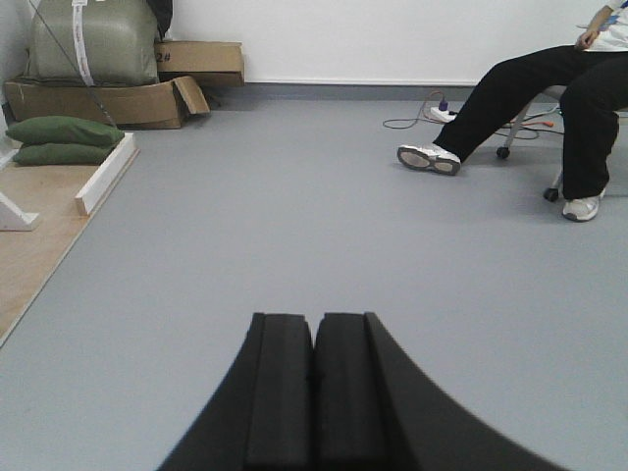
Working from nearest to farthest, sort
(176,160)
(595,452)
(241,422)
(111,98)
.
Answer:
(241,422) → (595,452) → (176,160) → (111,98)

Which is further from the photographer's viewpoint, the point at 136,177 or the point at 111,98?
the point at 111,98

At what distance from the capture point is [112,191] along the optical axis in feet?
6.746

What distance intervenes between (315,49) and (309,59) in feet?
0.231

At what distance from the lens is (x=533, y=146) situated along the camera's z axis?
8.510 ft

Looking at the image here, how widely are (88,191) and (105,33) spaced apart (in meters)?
1.011

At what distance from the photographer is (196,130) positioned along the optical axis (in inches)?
106.17

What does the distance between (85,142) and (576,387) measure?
2.078 meters

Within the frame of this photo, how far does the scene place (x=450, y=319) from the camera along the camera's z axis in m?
1.434

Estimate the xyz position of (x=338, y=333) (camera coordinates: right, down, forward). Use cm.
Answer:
(0.6, 2.9, 12.4)

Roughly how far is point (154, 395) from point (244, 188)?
1086mm

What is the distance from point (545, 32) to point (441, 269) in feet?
6.898

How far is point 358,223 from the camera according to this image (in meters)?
1.884

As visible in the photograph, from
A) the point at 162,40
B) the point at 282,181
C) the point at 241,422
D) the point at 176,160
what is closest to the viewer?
the point at 241,422

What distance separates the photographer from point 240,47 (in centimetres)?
285.3

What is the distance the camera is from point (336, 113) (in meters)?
2.982

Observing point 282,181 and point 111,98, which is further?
point 111,98

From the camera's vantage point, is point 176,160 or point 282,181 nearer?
point 282,181

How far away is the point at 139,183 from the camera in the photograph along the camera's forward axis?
2133 mm

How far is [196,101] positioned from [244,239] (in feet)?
4.191

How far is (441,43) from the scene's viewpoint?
3.006 m

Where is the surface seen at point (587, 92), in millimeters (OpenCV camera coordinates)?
(1008, -467, 1804)

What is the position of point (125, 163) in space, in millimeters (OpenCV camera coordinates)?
(-863, -258, 2242)
